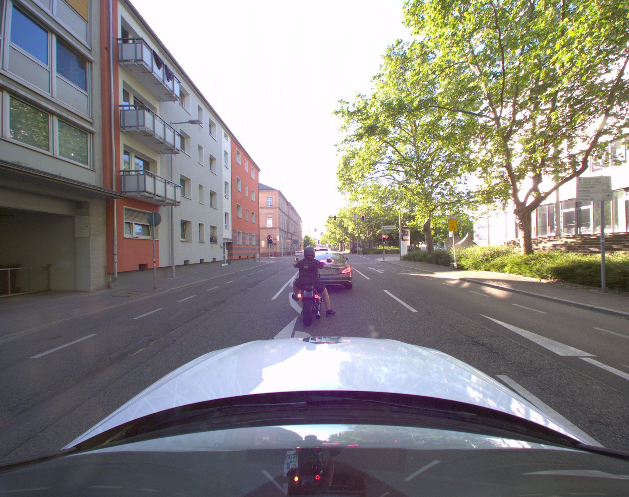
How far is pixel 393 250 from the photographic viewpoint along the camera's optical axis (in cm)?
5124

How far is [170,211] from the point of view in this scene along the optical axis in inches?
529

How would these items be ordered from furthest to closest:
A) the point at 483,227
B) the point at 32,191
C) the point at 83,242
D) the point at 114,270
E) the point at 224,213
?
1. the point at 483,227
2. the point at 224,213
3. the point at 114,270
4. the point at 83,242
5. the point at 32,191

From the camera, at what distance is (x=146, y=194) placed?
10.2 m

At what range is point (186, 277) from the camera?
527 inches

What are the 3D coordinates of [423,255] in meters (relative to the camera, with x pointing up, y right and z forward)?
(-0.62, 9.60, 20.48)

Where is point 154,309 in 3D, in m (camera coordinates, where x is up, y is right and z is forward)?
(-1.68, -4.50, 6.76)

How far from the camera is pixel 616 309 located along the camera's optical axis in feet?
17.7

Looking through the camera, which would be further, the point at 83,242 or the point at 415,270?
the point at 415,270

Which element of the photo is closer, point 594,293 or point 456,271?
point 594,293

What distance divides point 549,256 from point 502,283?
3.16 m

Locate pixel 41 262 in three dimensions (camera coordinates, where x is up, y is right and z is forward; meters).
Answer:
(-0.54, -10.49, 9.30)

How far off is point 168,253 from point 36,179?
22.4ft

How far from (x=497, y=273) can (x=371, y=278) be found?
6.36 metres

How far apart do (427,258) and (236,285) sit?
52.6 feet

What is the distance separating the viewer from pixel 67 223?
9.24m

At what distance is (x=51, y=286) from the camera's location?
9.21 m

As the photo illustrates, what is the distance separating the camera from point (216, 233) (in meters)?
19.3

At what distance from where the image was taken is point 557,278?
881 centimetres

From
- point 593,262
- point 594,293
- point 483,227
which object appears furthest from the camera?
point 483,227

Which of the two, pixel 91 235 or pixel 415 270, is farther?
pixel 415 270

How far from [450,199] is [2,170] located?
27.3m

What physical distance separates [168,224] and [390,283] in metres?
12.1
